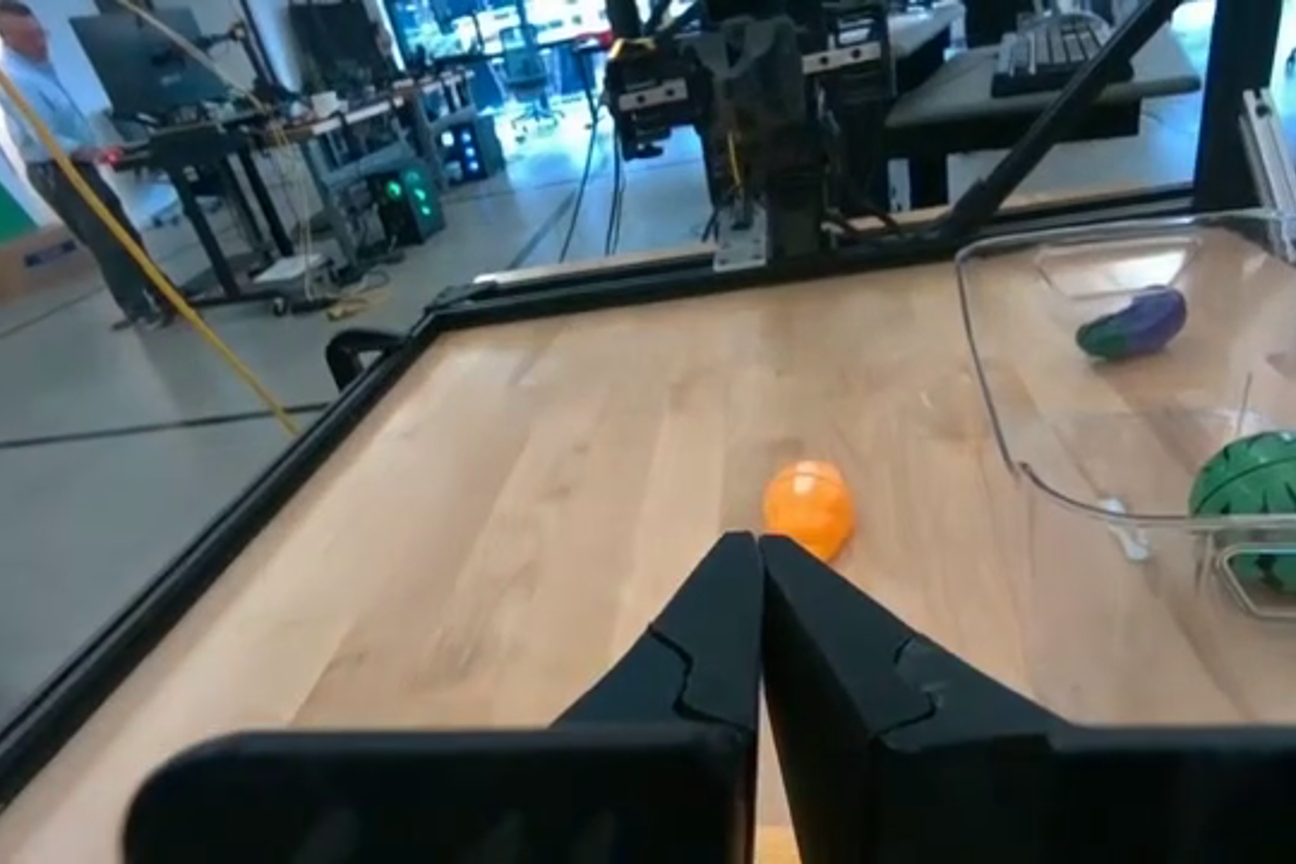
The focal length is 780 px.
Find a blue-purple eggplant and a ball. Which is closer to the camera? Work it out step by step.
Blue-purple eggplant: at (1126, 334), depth ≈ 48.8 cm
Ball: at (1280, 471), depth ≈ 28.1 cm
Compare the depths: 28.1 < 48.8
Closer to the camera: ball
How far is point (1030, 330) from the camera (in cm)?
55.7
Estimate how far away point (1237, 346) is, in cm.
48.6
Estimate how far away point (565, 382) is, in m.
0.618
